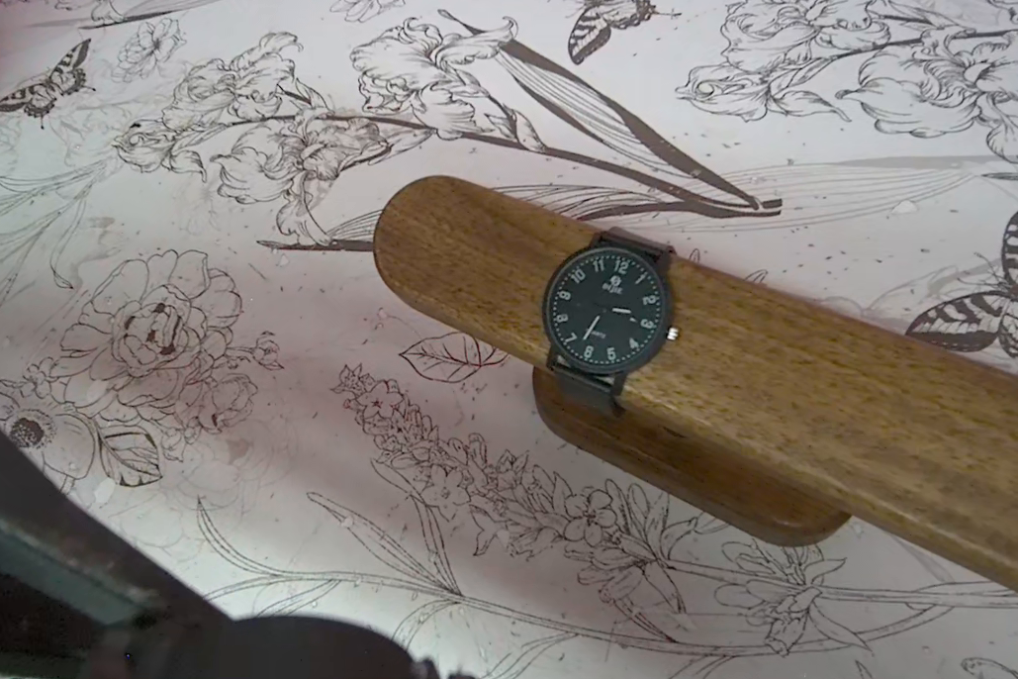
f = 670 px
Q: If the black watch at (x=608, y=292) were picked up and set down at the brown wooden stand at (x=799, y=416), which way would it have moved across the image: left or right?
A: right
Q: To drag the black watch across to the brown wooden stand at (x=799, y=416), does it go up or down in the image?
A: down
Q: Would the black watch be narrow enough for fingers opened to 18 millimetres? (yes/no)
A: no
